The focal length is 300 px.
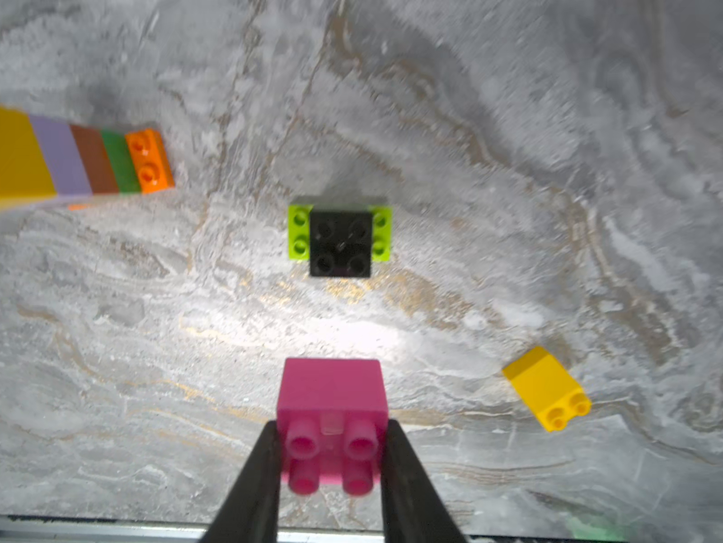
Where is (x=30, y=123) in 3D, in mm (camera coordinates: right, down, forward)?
(-131, -55, 107)

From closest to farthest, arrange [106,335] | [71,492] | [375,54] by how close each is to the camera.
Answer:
[375,54] → [106,335] → [71,492]

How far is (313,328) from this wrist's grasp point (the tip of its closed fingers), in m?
0.12

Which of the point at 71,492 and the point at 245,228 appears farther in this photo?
the point at 71,492

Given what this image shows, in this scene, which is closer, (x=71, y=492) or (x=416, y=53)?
(x=416, y=53)

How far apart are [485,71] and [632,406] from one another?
249 mm

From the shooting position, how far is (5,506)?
222mm

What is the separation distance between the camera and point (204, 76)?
0.550 ft

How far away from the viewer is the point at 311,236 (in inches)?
6.60

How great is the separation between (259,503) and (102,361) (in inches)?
8.40

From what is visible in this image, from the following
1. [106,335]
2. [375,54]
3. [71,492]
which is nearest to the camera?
[375,54]

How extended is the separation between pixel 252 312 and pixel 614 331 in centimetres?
25.5

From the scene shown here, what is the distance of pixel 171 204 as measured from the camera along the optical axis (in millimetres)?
182

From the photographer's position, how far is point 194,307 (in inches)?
7.82

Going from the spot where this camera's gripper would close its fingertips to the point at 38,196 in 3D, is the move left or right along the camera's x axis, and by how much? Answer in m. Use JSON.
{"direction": "left", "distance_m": 0.117}

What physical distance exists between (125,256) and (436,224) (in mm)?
204

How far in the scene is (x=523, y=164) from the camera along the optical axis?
0.650 ft

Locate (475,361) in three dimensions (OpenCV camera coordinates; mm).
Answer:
(81, 60, 228)

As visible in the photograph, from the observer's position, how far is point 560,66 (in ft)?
0.61

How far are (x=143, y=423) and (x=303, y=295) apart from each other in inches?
6.05

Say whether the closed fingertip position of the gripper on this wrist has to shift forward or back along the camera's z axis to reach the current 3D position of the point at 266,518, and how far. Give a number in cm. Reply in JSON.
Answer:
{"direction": "back", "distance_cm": 2.5}

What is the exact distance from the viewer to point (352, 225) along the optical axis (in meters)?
0.17

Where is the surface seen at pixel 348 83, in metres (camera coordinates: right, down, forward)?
(-0.008, -0.103, 0.177)

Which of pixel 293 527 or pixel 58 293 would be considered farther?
pixel 293 527

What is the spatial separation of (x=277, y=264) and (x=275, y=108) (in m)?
0.09

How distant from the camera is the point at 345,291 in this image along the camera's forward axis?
0.21 meters

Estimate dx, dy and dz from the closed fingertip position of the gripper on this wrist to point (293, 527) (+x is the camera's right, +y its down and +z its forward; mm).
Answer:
(-49, 147, 154)
